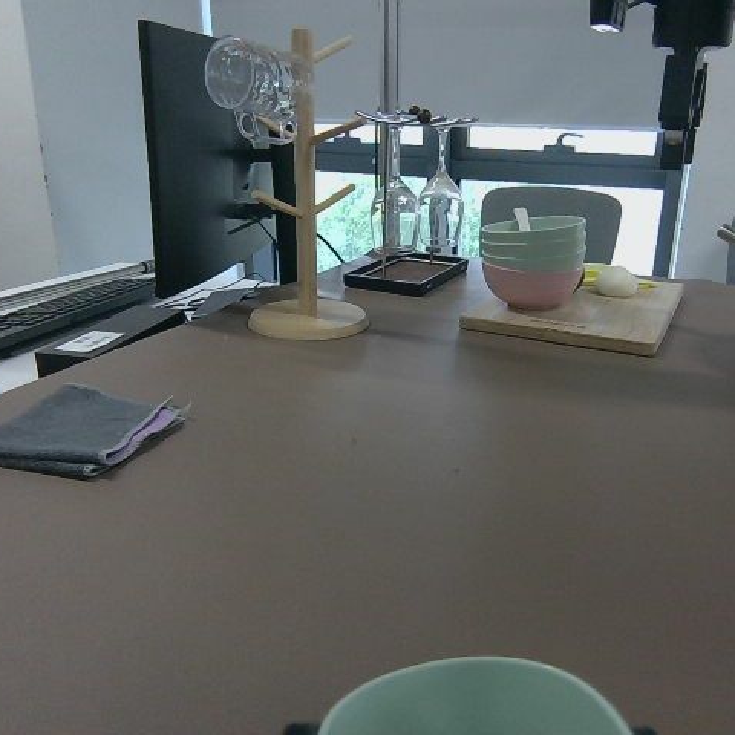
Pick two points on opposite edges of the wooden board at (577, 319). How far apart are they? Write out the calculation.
True size: about 26.1 cm
Edge pixels: (461, 319), (669, 319)
Apparent size = 669 - 461 = 208 px
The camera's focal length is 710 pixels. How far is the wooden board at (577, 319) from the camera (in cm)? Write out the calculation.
Depth = focal length * true size / apparent size = 710 * 26.1 / 208 = 89.1 cm
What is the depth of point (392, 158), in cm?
115.6
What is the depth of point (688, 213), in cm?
201.1
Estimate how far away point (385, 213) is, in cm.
112.7
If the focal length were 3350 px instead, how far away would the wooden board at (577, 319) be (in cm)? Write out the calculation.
Depth = focal length * true size / apparent size = 3350 * 26.1 / 208 = 420.4 cm
